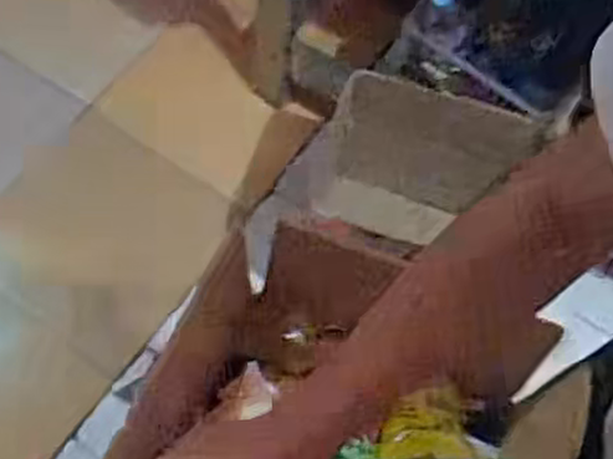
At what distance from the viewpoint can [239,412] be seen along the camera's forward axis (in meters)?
0.73

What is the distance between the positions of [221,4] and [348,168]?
463 millimetres

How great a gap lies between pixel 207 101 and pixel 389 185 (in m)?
0.43

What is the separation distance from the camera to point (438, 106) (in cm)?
155.3

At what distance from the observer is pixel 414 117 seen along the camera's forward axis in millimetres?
1573

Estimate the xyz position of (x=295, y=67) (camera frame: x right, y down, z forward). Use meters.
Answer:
(-0.026, -0.322, 1.701)

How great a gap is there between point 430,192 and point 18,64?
859 mm

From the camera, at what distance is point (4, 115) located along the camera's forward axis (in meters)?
1.67

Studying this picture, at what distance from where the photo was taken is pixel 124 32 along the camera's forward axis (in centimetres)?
171.7

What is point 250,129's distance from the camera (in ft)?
6.00

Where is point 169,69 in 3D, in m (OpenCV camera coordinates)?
(-0.286, -0.332, 1.751)

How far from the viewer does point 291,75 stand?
170.5 cm

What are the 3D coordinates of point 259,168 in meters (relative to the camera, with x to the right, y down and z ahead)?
(-0.092, -0.115, 1.601)

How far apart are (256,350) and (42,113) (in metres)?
1.10

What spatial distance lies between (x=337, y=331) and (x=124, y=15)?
3.759ft

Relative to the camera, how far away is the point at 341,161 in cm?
161.9

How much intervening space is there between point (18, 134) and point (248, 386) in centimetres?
109.7

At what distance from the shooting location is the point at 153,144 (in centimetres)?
175.8
